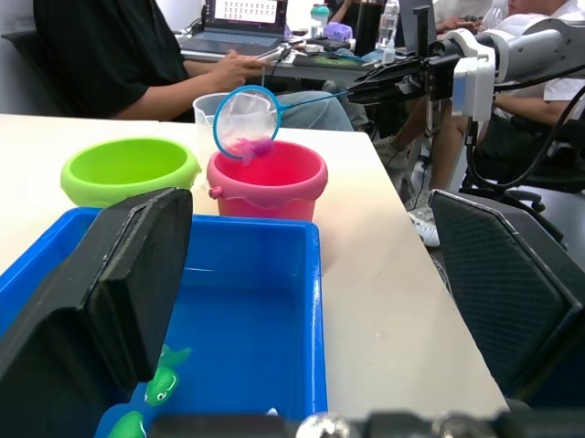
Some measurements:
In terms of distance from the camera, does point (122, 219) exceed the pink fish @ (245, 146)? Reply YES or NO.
NO
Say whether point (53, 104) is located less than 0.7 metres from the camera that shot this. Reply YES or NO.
NO
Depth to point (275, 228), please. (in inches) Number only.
10.8
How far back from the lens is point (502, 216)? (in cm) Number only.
7.1
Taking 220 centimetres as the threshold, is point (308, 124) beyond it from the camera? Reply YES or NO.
NO
